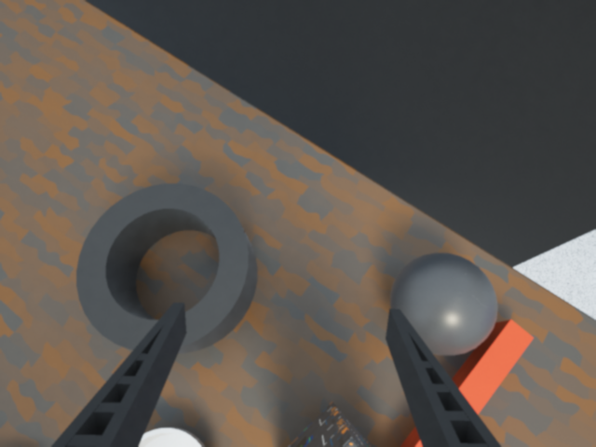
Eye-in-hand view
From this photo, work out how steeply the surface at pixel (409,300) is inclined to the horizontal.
52°

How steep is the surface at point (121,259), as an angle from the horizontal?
90°

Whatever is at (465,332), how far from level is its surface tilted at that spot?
40°

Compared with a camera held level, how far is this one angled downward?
70°

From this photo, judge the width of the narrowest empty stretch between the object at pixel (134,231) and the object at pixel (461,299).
10 centimeters

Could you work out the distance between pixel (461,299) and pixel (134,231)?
22 centimeters

